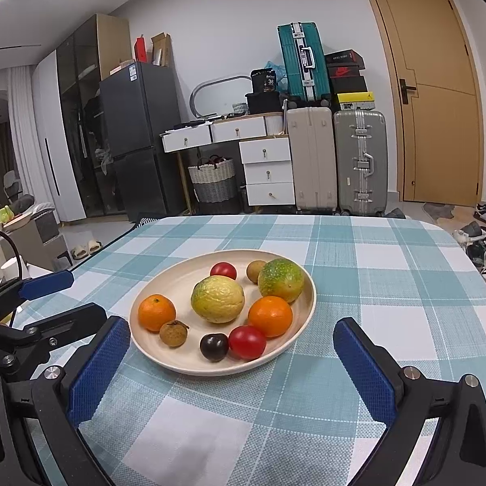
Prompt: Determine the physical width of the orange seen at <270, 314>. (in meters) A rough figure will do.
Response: roughly 0.04m

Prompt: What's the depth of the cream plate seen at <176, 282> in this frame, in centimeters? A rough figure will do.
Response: 35cm, roughly.

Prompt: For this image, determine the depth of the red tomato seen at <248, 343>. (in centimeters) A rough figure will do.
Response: I'd estimate 22cm.

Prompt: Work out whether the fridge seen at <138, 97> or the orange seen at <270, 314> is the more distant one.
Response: the fridge

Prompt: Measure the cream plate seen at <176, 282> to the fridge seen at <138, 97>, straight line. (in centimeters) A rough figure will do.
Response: roughly 216cm

